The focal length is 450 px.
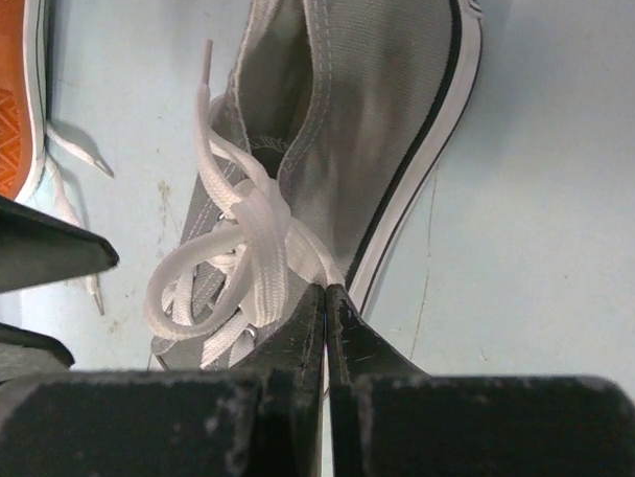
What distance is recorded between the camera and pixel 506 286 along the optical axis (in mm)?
162

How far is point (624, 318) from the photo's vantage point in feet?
0.465

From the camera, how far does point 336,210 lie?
16.4cm

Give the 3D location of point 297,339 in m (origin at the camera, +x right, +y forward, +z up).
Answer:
(-0.004, 0.096, -0.021)

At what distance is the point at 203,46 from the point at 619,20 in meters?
0.183

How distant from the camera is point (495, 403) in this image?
3.2 cm

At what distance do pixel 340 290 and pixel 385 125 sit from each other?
0.180ft

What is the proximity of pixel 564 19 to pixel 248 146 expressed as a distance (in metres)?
0.108

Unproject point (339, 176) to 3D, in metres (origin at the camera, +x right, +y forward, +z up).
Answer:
(0.008, 0.158, 0.022)

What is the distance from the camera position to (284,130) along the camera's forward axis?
0.156 meters

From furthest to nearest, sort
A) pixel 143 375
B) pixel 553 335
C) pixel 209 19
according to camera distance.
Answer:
pixel 209 19 → pixel 553 335 → pixel 143 375

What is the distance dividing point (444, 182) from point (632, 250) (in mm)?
65

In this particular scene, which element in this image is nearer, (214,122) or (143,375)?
(143,375)

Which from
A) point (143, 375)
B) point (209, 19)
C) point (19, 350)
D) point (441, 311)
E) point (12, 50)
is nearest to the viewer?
point (143, 375)

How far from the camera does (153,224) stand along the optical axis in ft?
0.923

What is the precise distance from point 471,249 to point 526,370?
0.048 metres

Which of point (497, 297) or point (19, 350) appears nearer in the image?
point (19, 350)

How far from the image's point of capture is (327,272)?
14.9 centimetres

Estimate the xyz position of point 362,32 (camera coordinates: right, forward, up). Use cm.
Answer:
(1.3, 13.0, 6.0)

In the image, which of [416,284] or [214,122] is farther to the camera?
[416,284]

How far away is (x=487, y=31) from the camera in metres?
0.152

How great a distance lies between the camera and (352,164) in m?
0.155

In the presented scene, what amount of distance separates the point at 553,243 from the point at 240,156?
10.8 centimetres
